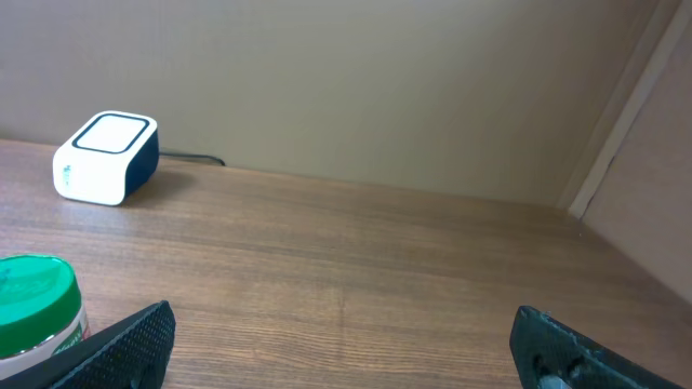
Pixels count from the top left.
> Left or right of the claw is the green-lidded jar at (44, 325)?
Left, no doubt.
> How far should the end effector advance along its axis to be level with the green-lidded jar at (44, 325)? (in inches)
Approx. 3.2 in.
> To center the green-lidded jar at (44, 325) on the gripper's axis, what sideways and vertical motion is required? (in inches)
It's 6.9 in to the left and 3.3 in down in the gripper's frame.
